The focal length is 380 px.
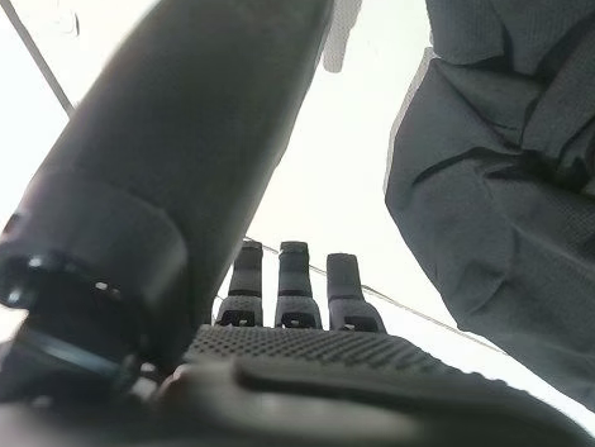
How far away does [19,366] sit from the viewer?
4.9 cm

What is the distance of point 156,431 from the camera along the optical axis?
48 millimetres

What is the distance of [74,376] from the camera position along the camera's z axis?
0.165ft

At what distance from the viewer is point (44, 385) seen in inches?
1.97

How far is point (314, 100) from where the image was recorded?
1.370 feet

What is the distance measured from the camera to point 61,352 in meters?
0.05

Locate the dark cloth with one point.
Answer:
[541, 184]

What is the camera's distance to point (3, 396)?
1.95 inches
